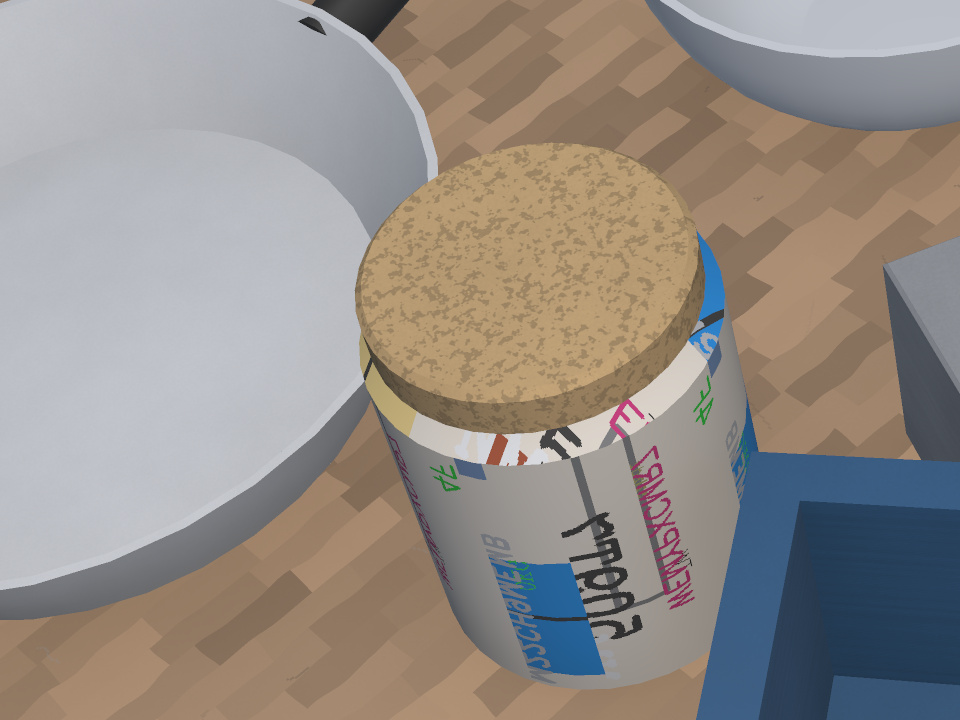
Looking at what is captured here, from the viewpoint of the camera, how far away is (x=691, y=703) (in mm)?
634

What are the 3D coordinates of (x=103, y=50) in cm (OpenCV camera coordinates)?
(-12.1, -9.9, 80.9)

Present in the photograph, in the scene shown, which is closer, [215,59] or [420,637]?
[420,637]

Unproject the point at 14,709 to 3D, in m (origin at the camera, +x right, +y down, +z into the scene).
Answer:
(-0.125, 0.094, 0.678)

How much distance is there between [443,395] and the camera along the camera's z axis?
562 millimetres

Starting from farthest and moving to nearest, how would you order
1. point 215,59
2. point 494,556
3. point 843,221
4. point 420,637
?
point 215,59, point 843,221, point 420,637, point 494,556

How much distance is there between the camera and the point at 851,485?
0.57m

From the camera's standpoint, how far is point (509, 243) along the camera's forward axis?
58.6cm

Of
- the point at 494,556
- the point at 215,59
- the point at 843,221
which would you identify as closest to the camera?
the point at 494,556

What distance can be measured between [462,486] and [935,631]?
120 mm

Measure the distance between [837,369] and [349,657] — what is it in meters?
0.16

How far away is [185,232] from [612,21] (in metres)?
0.15

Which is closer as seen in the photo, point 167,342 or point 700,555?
point 700,555

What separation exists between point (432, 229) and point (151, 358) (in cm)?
17.8

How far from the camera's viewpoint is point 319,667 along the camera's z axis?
0.67m

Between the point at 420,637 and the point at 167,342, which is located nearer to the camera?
the point at 420,637

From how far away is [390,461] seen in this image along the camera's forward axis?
707 mm

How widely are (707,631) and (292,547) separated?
12.7cm

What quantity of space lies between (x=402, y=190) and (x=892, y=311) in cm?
16.7

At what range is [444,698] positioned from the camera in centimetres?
65.1

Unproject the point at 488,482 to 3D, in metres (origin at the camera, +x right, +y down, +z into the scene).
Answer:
(0.002, 0.028, 0.576)

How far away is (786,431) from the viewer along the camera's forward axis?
0.68 m

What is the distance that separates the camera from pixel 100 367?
74.9 centimetres
